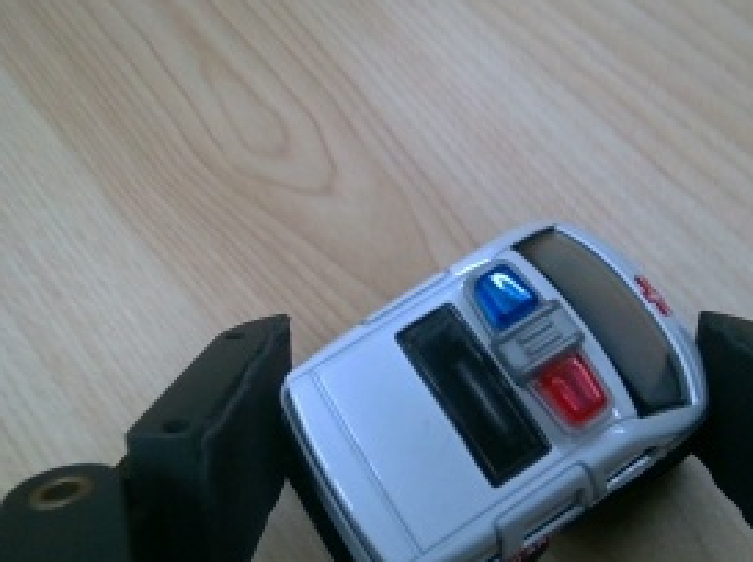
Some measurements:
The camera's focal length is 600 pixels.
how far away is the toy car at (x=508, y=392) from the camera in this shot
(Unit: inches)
3.3 in.
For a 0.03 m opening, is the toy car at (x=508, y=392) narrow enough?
No.
